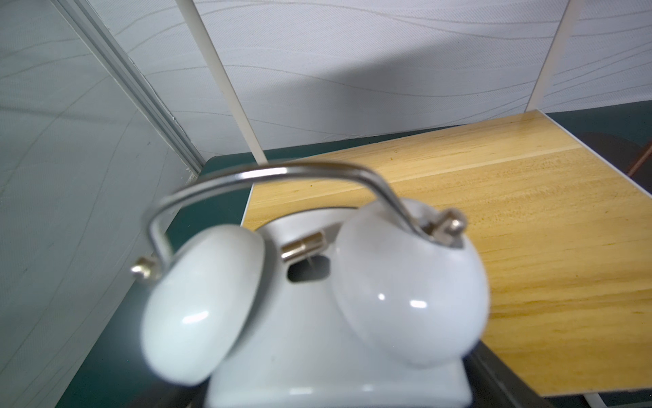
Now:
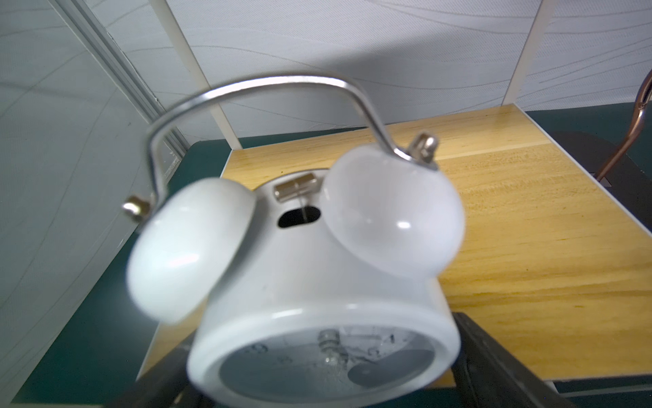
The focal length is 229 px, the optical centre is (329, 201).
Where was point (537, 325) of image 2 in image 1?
[596, 333]
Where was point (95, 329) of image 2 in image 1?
[123, 346]
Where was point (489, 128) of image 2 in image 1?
[516, 134]
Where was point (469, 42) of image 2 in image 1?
[480, 49]
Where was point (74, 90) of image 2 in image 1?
[99, 113]
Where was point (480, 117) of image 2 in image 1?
[505, 124]
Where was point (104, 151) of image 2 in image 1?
[126, 170]
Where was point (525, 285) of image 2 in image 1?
[577, 292]
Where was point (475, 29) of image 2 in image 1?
[486, 36]
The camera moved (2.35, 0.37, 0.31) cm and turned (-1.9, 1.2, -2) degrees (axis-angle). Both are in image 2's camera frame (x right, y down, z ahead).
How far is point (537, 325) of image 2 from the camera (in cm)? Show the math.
In image 1: (596, 333)
Lens distortion: small, but non-square pixels can throw off triangulation
Depth ~ 11.4 cm
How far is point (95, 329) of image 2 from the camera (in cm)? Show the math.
In image 1: (123, 346)
Lens distortion: small, but non-square pixels can throw off triangulation
Depth ~ 32.1 cm
